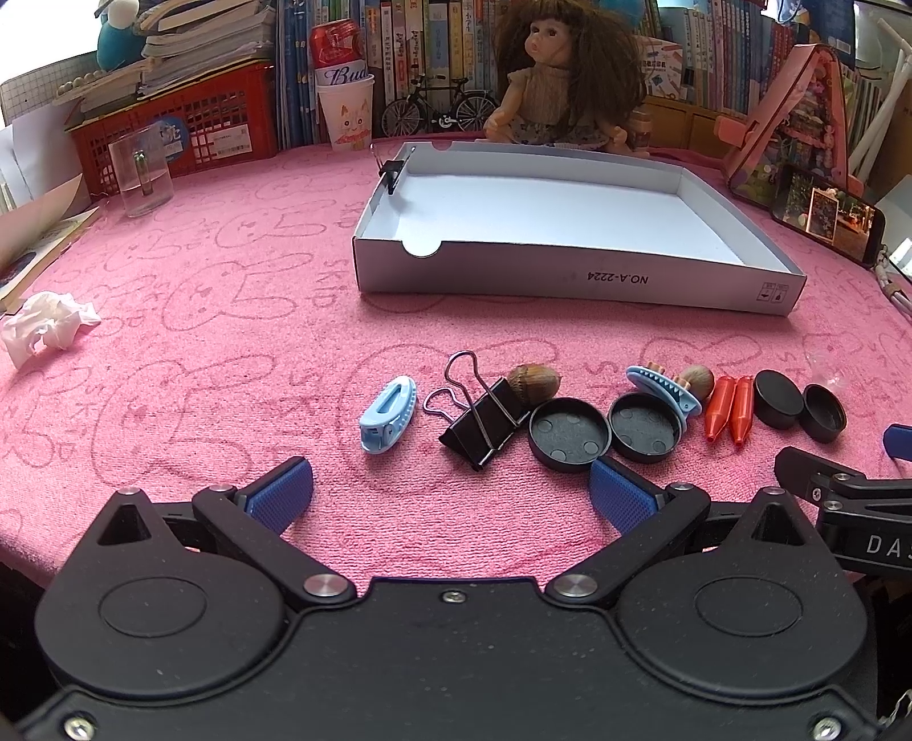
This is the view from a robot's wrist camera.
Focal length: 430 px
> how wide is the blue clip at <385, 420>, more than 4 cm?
nope
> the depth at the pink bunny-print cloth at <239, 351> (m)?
0.206 m
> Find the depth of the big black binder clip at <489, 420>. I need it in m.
0.162 m
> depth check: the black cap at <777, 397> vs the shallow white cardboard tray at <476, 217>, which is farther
the shallow white cardboard tray
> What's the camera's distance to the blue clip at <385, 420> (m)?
0.154 m
